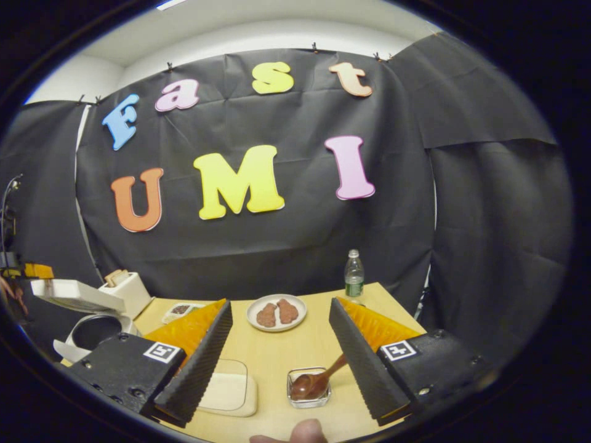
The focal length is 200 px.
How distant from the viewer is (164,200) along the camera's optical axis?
729 millimetres

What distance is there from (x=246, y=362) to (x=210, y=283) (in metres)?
0.485

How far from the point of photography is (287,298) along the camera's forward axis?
2.197ft

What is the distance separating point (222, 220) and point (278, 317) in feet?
1.598

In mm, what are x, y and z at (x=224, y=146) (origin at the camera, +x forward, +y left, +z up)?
(764, 302, 372)

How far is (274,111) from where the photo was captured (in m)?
0.771

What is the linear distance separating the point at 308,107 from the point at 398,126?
0.465 m

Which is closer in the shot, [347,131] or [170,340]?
[170,340]

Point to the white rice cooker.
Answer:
[92,332]

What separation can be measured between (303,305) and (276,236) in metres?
0.331

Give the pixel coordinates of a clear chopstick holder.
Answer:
(307,394)

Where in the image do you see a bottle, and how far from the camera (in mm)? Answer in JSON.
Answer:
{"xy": [353, 274], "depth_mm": 563}

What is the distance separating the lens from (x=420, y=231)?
0.842 metres

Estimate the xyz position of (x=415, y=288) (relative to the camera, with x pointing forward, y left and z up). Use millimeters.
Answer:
(886, -669, -407)

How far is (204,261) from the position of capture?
30.25 inches

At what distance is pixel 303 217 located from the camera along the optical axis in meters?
0.802

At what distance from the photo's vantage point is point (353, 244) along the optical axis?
828mm

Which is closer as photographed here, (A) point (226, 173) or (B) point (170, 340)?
(B) point (170, 340)

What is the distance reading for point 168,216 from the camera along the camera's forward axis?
2.420 ft
